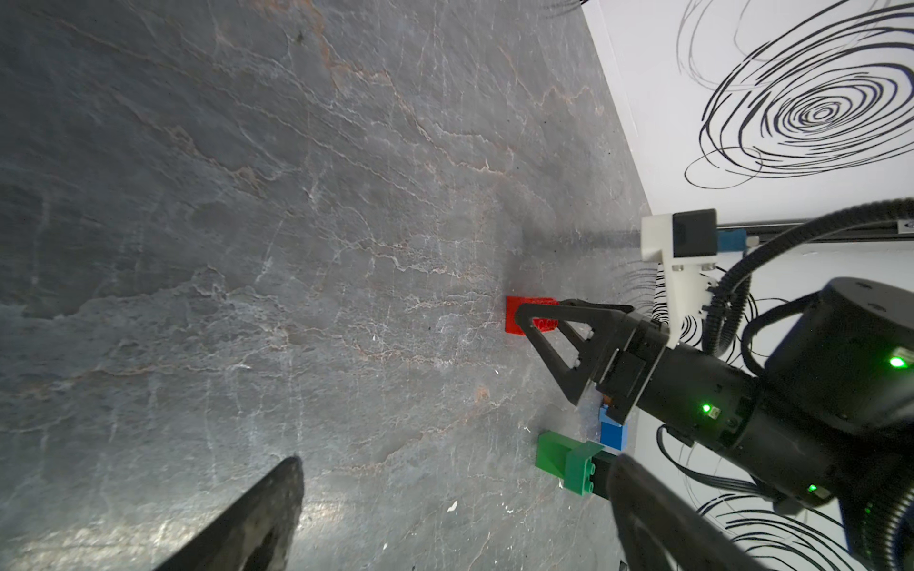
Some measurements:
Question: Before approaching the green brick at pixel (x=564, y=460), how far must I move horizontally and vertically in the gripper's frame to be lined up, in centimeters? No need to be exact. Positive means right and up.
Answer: (+11, -21)

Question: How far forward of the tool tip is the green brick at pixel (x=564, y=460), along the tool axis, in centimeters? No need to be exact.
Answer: 16

